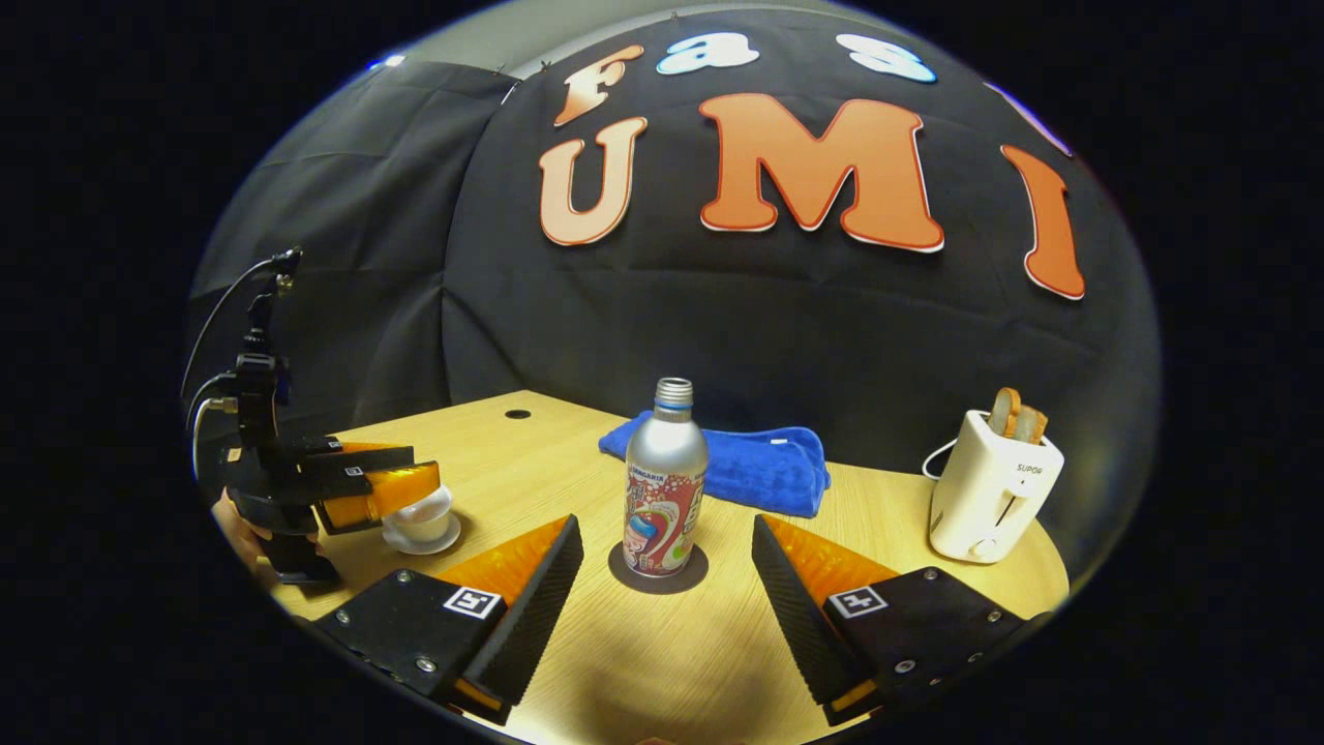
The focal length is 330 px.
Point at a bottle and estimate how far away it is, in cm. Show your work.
Position in the image: (668, 446)
Edge pixels: (627, 476), (703, 478)
Apparent span = √((703 − 627)² + (478 − 476)²) = 76 px
Physical span ≈ 5.2 cm
Distance = focal length × physical span / apparent span = 330 × 5.2 / 76 = 22.6 cm
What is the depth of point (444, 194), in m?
0.648
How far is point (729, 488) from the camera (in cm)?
39.3
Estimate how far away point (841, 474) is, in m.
0.439
